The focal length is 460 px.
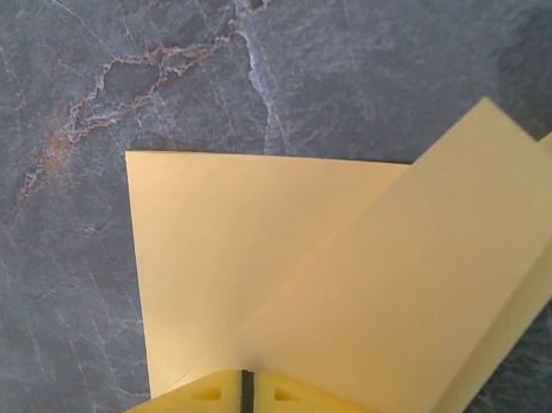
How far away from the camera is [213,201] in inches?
3.44

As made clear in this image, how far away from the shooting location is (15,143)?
120 millimetres

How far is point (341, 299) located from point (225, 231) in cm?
2.5

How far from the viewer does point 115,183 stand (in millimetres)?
103

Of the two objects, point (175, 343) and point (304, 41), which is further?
point (175, 343)

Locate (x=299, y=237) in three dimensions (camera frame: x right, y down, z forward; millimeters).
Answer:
(4, 5, 79)

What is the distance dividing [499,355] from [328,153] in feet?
0.127

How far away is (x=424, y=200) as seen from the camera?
0.067m

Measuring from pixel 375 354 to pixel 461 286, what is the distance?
18mm

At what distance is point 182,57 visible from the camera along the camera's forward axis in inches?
3.37

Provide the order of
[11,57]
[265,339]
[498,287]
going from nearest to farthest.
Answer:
[498,287] < [265,339] < [11,57]

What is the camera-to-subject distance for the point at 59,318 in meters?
0.127

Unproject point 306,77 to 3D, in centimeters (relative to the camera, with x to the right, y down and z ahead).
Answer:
(0.5, -2.0, 7.4)

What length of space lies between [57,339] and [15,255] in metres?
0.028

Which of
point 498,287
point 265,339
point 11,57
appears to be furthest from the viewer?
point 11,57

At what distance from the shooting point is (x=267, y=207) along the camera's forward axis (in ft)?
0.266

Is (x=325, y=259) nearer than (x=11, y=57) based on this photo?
Yes

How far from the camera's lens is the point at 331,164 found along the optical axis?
0.243 feet

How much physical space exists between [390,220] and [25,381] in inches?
5.45

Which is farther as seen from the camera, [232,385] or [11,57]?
[11,57]

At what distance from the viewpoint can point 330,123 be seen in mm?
73

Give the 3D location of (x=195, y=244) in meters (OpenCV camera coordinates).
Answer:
(-0.016, 0.008, 0.092)
